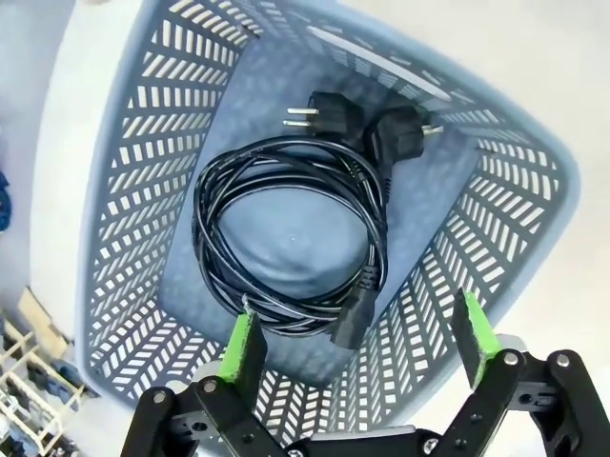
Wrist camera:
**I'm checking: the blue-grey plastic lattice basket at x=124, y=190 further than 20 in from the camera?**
nope

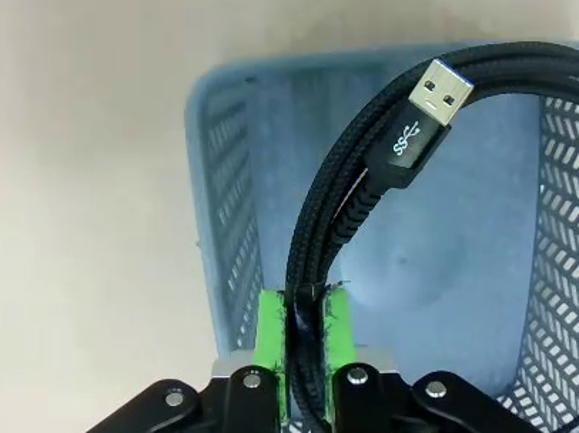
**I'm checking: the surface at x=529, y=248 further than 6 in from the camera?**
yep

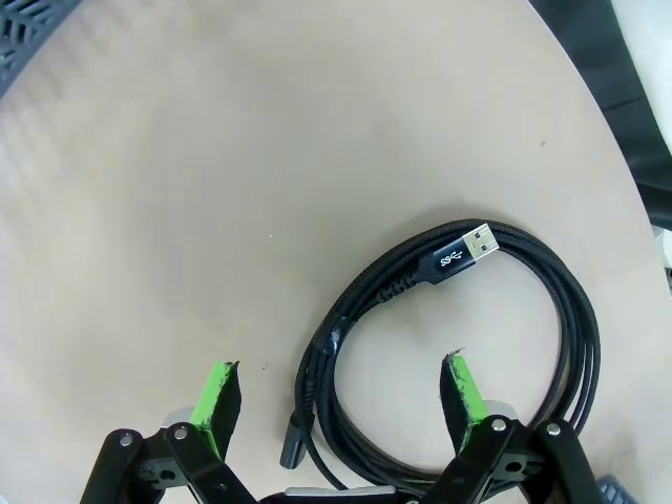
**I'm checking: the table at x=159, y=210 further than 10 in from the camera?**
nope

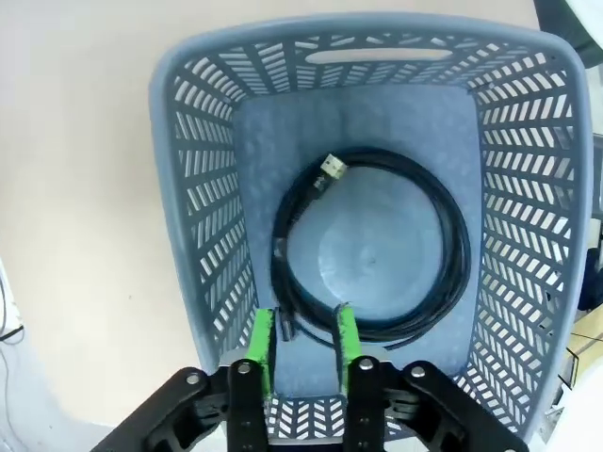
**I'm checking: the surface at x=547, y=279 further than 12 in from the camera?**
nope

